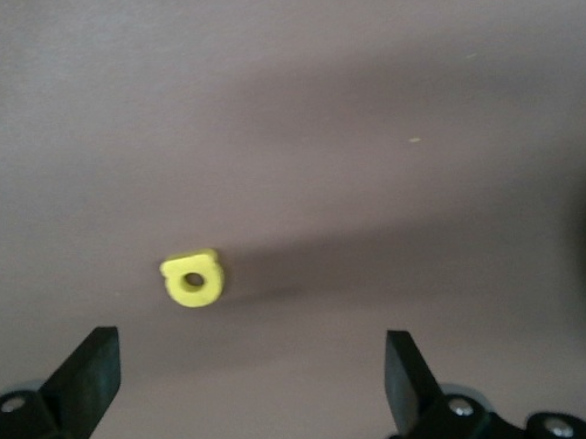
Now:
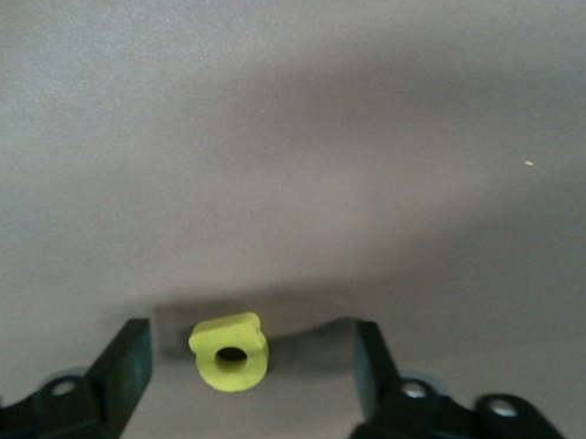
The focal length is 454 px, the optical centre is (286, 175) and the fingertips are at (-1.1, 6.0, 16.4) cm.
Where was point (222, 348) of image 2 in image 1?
[187, 273]
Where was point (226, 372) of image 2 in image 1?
[189, 291]
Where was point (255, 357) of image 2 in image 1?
[214, 281]
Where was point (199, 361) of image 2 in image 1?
[167, 282]
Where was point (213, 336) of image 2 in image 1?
[180, 265]
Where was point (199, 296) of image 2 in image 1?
[175, 238]
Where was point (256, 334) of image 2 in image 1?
[215, 264]
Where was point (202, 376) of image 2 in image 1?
[170, 294]
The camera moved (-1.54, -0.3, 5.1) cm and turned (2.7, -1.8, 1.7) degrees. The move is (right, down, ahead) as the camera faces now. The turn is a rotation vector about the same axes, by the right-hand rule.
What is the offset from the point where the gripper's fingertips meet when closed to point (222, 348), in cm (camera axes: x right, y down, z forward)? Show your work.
Match in image 1: (187, 273)
Lens distortion: small
Corrected for the turn = (187, 273) rotated by (-2.7, 1.8, -1.7) degrees = (204, 298)
Shift in y = 298 - 348 = -50 px
Pixels from centre = 298 - 175 = 123 px
Depth = (focal length × move down - pixels from centre × move ahead) / shift = (454 × (-0.3) - 123 × 5.1) / (-50) = (-136.2 - 627.3) / (-50) = -763.5 / (-50) = 15.3 cm
Right of the camera = (x - centre x) × depth / focal length = (222 - 286) × 15.3 / 454 = -2.2 cm
Down from the camera = (y - centre y) × depth / focal length = (348 - 175) × 15.3 / 454 = 5.8 cm
Offset = (right, down, depth) - fingertips = (-2.2, 5.8, 15.3) - (-1.1, 6.0, 16.4) = (-1.1, -0.2, -1.1) cm
Between the fingers? yes
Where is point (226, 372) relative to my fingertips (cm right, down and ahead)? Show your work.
Match in image 1: (189, 291)
Lens distortion: small
Corrected for the turn = (189, 291) rotated by (-2.7, 1.8, -1.7) degrees = (206, 316)
Shift in y = 316 - 372 = -56 px
Pixels from centre = 316 - 175 = 141 px
Depth = (focal length × move down - pixels from centre × move ahead) / shift = (454 × (-0.3) - 141 × 5.1) / (-56) = (-136.2 - 719.1) / (-56) = -855.3 / (-56) = 15.3 cm
Right of the camera = (x - centre x) × depth / focal length = (226 - 286) × 15.3 / 454 = -2.0 cm
Down from the camera = (y - centre y) × depth / focal length = (372 - 175) × 15.3 / 454 = 6.6 cm
Offset = (right, down, depth) - fingertips = (-2.0, 6.6, 15.3) - (-1.1, 6.0, 16.4) = (-0.9, 0.6, -1.1) cm
Between the fingers? yes
